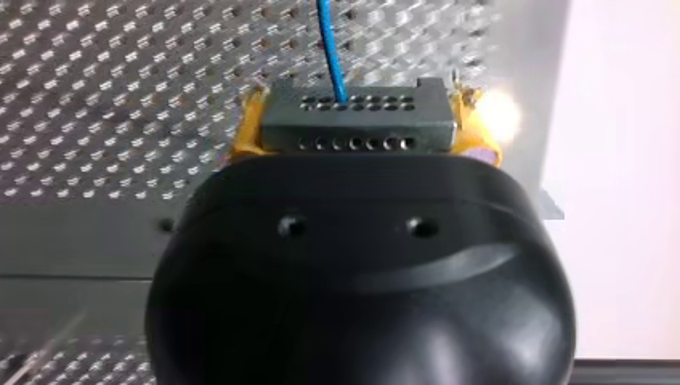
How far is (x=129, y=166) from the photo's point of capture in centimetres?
36.3

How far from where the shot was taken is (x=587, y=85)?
1.177 ft

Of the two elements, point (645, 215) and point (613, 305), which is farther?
point (613, 305)

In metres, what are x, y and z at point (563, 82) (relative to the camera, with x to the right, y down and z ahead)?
(0.167, -0.085, 0.358)

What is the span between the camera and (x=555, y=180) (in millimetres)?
385

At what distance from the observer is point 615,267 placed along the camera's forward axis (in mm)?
411

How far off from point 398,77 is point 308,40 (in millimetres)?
69

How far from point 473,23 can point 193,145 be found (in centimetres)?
22.1

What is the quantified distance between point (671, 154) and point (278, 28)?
316mm

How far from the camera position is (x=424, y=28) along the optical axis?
1.107ft

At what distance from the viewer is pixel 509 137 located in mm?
359

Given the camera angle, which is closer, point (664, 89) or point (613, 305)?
point (664, 89)

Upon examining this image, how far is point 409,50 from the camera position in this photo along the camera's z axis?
13.46 inches

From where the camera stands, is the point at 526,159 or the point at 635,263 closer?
the point at 526,159

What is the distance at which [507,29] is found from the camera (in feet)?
1.109

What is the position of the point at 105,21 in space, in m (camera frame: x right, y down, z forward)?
(-0.163, -0.123, 0.337)

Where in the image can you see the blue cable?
(329,40)

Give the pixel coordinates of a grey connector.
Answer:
(353, 121)

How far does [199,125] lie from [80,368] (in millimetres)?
233
